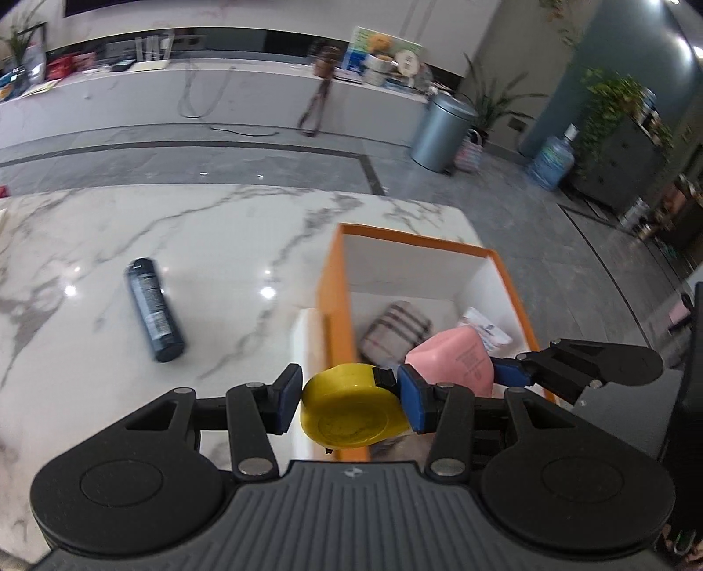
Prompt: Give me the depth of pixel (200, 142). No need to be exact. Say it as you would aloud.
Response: one hundred twenty-five centimetres

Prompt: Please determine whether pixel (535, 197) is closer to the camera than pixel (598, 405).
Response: no

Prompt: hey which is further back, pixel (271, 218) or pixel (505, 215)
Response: pixel (505, 215)

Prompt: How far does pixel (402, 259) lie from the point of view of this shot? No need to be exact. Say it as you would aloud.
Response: thirty-nine centimetres

